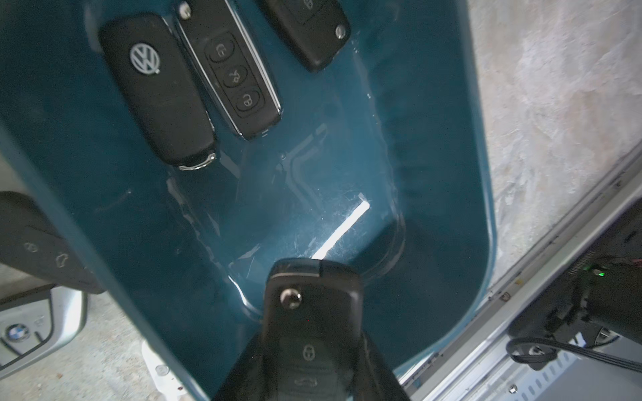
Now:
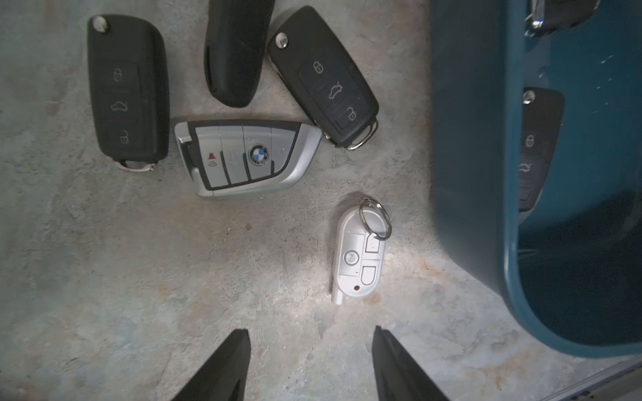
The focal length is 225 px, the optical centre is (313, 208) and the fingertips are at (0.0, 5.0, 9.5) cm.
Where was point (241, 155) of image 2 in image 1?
out of view
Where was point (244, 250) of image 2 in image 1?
[66, 394]
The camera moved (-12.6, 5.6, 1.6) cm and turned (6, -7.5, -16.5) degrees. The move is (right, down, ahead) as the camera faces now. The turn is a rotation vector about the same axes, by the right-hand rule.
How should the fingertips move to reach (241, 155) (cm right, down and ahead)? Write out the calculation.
Same point in image 1: out of view, so can't triangulate
Estimated depth ≈ 11.9 cm
Right of the camera ≈ -3.8 cm
Down from the camera ≈ -2.6 cm
Offset = (right, down, depth) − fingertips = (-3.8, -2.6, 11.9) − (0.0, 5.0, 9.5) = (-3.8, -7.6, 2.4) cm
If I closed now, would that point be between the fingertips? no
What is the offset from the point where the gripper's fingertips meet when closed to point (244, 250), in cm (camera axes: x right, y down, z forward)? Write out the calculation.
Same point in image 1: (66, 394)
Lens distortion: small
With the camera's turn undone = (66, 394) rotated by (-6, 7.5, 16.5) degrees = (68, 335)
Parallax in x = 68 − 244 = -176 px
Pixels from centre = 68 − 313 = -245 px
Depth = (focal length × move right − pixels from centre × move ahead) ÷ parallax = (225 × (-12.6) − (-245) × 1.6) ÷ (-176) = (-2835 − (-392)) ÷ (-176) = -2443 ÷ (-176) = 13.9 cm
Right of the camera ≈ -4.2 cm
Down from the camera ≈ 2.4 cm
Offset = (right, down, depth) − fingertips = (-4.2, 2.4, 13.9) − (0.0, 5.0, 9.5) = (-4.2, -2.6, 4.4) cm
If I closed now, would that point be between the fingertips? no
